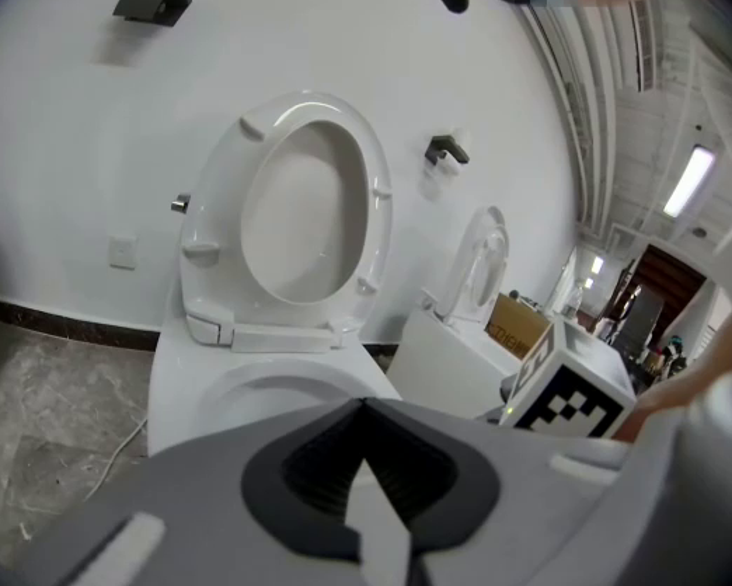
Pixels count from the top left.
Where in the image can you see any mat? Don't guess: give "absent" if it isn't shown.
absent
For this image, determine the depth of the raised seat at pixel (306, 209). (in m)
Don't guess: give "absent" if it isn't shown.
around 0.366 m
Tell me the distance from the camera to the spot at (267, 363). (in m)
around 0.306 m
